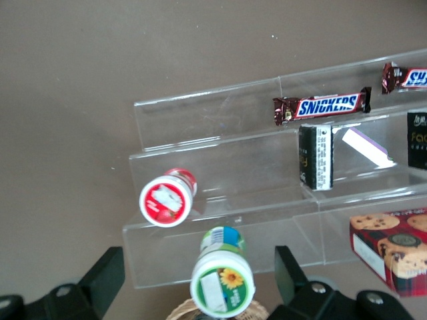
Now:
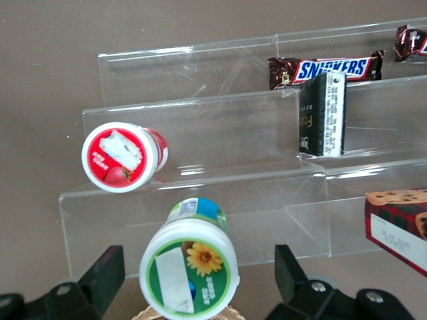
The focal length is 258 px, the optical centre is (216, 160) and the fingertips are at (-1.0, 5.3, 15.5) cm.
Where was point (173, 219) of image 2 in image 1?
[208, 249]
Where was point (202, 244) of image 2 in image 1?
[229, 269]
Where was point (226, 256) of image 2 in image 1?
[245, 276]
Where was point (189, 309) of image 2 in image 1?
[223, 310]
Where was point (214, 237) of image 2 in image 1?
[236, 264]
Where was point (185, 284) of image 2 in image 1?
[220, 294]
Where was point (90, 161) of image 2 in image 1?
[145, 206]
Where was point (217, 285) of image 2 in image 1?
[240, 294]
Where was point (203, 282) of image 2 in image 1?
[231, 293]
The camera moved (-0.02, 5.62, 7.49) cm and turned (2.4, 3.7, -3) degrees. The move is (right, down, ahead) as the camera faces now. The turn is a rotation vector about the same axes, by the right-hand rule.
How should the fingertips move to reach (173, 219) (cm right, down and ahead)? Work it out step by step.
Same point in image 1: (208, 249)
Lens distortion: small
Without the rotation = (208, 249) rotated by (-2.4, -3.7, 3) degrees = (186, 261)
Parallax in y = 261 - 219 = 42 px
Pixels from centre = 261 - 160 = 101 px
Depth = (focal length * move down - pixels from centre * move ahead) / parallax = (258 * 5.62 - 101 * 7.49) / 42 = (1449.96 - 756.49) / 42 = 693.47 / 42 = 16.5 cm
Right of the camera = (x - centre x) * depth / focal length = (173 - 216) * 16.5 / 258 = -2.8 cm
Down from the camera = (y - centre y) * depth / focal length = (219 - 160) * 16.5 / 258 = 3.8 cm
From the fingertips = (right, down, depth) - fingertips = (-2.8, 3.8, 16.5) - (-1.0, 5.3, 15.5) = (-1.8, -1.5, 1.0) cm
If I closed now, would that point be between the fingertips? maybe
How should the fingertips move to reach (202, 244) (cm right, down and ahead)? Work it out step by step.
Same point in image 1: (229, 269)
Lens distortion: small
Without the rotation = (229, 269) rotated by (-2.4, -3.7, 3) degrees = (206, 282)
Parallax in y = 282 - 244 = 38 px
Pixels from centre = 282 - 160 = 122 px
Depth = (focal length * move down - pixels from centre * move ahead) / parallax = (258 * 5.62 - 122 * 7.49) / 38 = (1449.96 - 913.78) / 38 = 536.18 / 38 = 14.1 cm
Right of the camera = (x - centre x) * depth / focal length = (202 - 216) * 14.1 / 258 = -0.8 cm
Down from the camera = (y - centre y) * depth / focal length = (244 - 160) * 14.1 / 258 = 4.6 cm
From the fingertips = (right, down, depth) - fingertips = (-0.8, 4.6, 14.1) - (-1.0, 5.3, 15.5) = (0.2, -0.7, -1.4) cm
If I closed now, would that point be between the fingertips? yes
